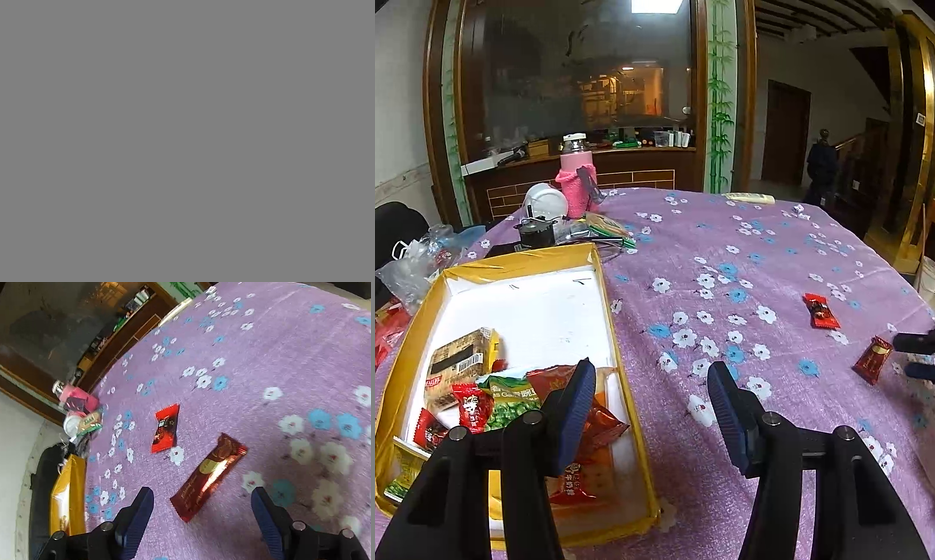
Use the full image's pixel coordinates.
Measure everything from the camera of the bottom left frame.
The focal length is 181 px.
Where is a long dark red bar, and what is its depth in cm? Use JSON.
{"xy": [210, 476], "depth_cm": 15.3}
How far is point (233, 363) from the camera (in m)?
0.211
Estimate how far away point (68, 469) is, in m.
0.389
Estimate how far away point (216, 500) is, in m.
0.150
